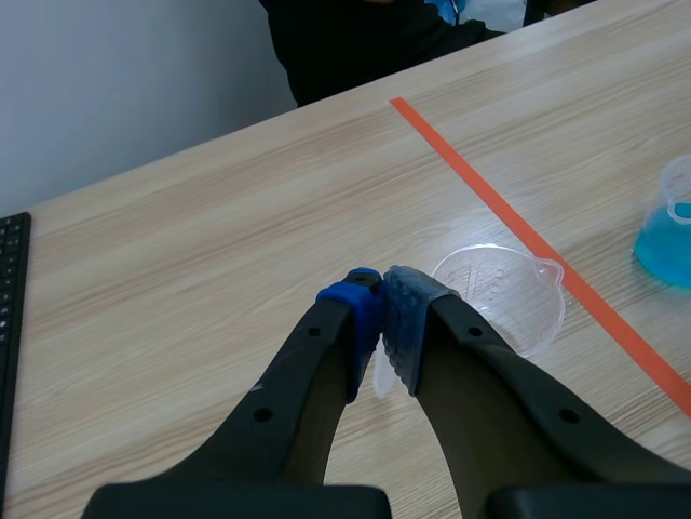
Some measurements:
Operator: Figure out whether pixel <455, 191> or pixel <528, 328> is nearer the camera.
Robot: pixel <528, 328>
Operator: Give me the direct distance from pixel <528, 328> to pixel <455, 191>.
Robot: 184 millimetres
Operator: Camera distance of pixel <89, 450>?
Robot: 358 millimetres
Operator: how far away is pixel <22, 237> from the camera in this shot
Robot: 526 millimetres
